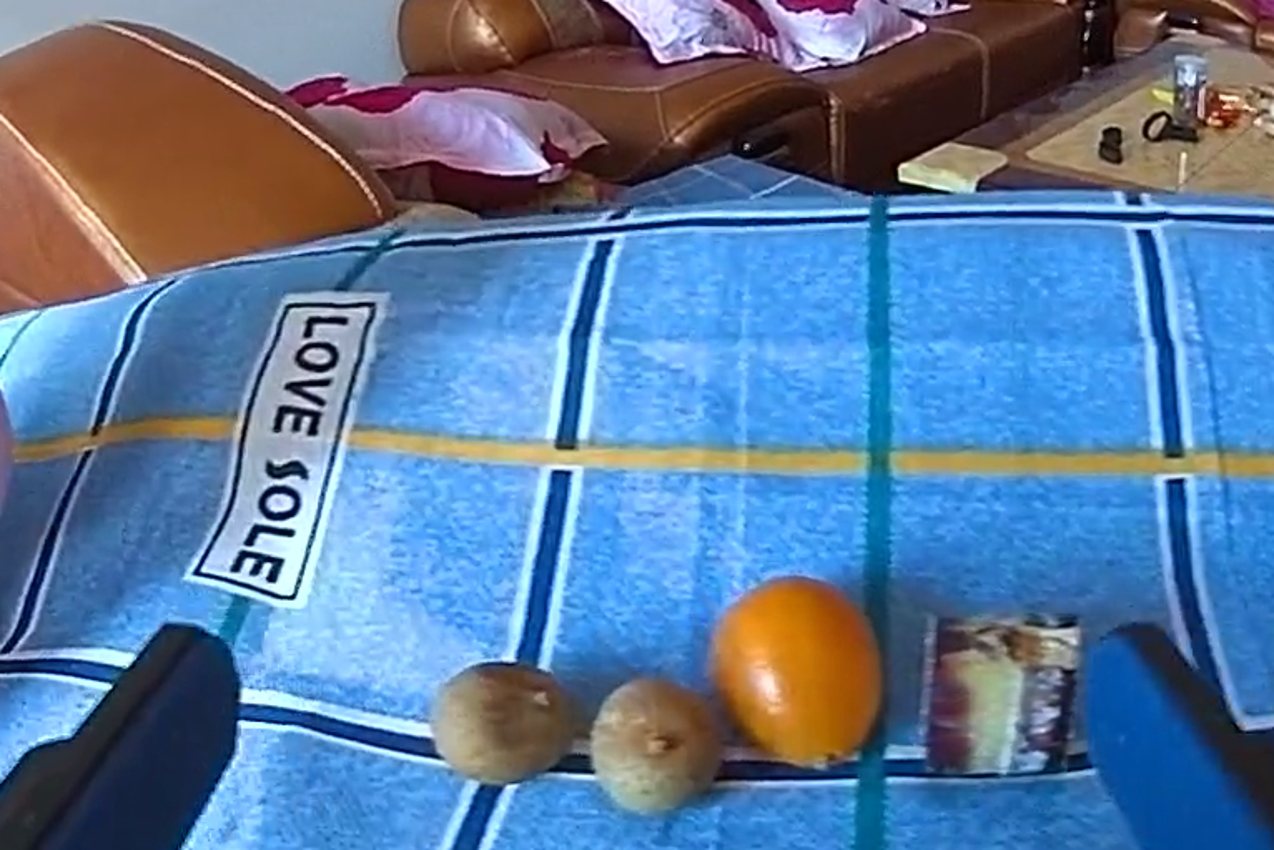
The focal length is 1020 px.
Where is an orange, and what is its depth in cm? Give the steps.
Location: (792, 649)
Edge pixels: (711, 671), (880, 671)
Apparent size = 880 − 711 = 169 px
Physical size ≈ 3.4 cm
Distance from the camera = focal length × physical size ÷ apparent size = 1020 × 3.4 ÷ 169 = 20.5 cm
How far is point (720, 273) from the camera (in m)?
0.284
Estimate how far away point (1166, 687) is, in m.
0.089
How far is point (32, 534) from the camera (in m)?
0.268
